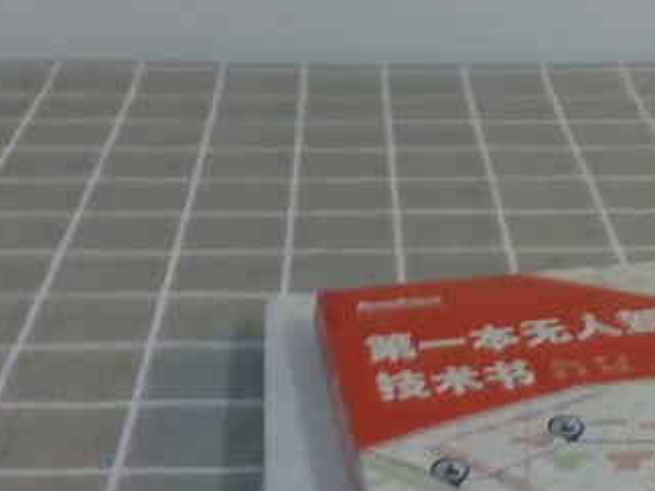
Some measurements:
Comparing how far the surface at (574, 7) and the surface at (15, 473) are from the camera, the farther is the surface at (574, 7).
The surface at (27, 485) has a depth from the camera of 39.7 cm.
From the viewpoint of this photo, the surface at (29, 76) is 74.9 cm away.
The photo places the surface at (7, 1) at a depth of 74.2 cm.
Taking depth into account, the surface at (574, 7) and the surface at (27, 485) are 46.4 cm apart.
